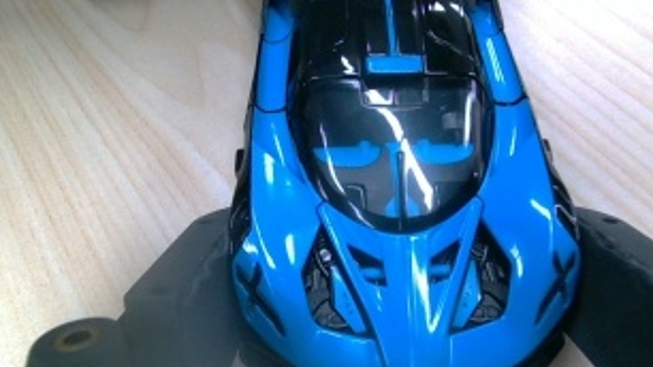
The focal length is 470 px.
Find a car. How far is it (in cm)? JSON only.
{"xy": [402, 222], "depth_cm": 7.6}
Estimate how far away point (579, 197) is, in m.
0.119
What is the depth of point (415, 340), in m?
0.071
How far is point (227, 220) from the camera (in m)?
0.085
